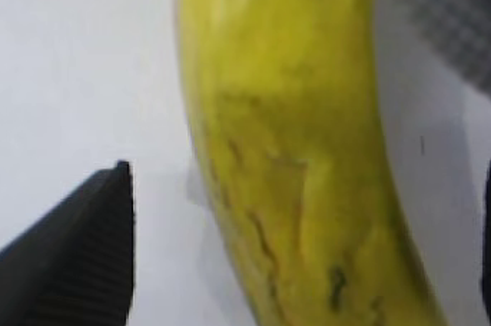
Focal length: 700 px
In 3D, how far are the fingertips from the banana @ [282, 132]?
16 millimeters
